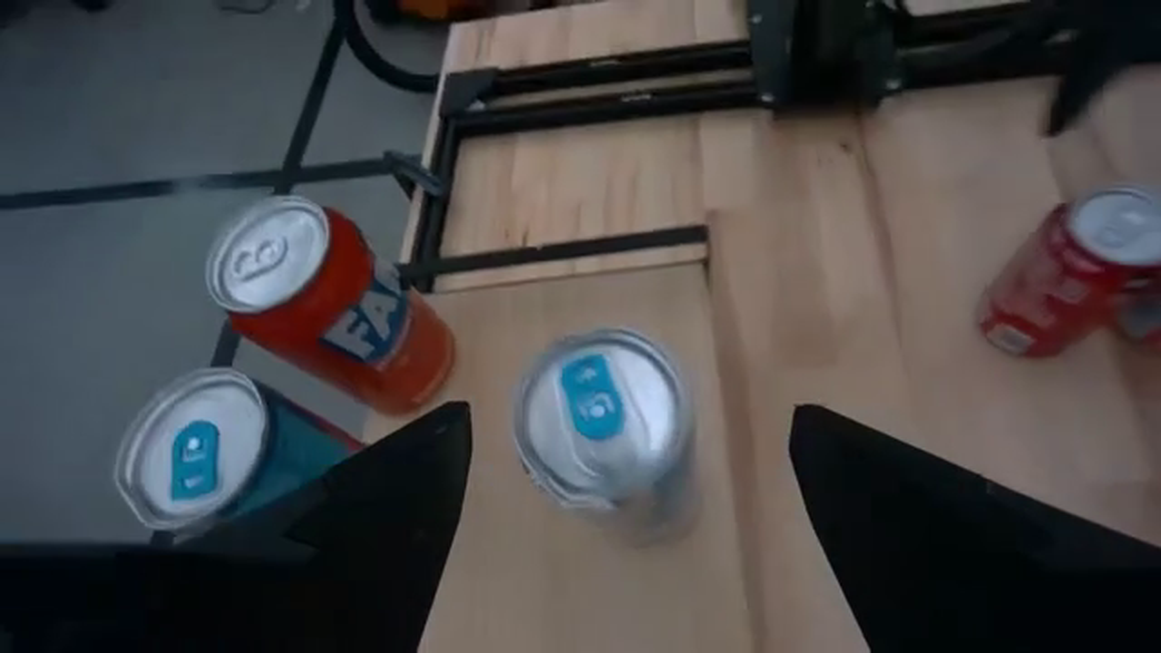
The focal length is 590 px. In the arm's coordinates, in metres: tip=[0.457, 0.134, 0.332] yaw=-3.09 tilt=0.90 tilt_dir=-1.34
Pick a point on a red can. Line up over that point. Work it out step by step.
Red can: pixel (1085, 260)
Going straight down, the gripper lands at: (699, 574)
Gap right in the image: about 0.224 m
Gap up in the image: about 0.157 m
Image right, in the arm's axes = (cos(yaw), sin(yaw)) = (cos(-3.09), sin(-3.09)) = (-0.999, -0.052)
Image up, in the arm's axes = (-sin(yaw), cos(yaw)) = (0.052, -0.999)
Move = gap right * image right + gap up * image up = 0.224 * (-0.999, -0.052) + 0.157 * (0.052, -0.999) = (-0.216, -0.168) m
Goal = tip + move = (0.457, 0.134) + (-0.216, -0.168) = (0.241, -0.034) m
Length of the move = sqrt((-0.216)^2 + (-0.168)^2) = 0.274 m
Lined up to begin with (within 0.02 m)? 0.274 >= 0.02, so no
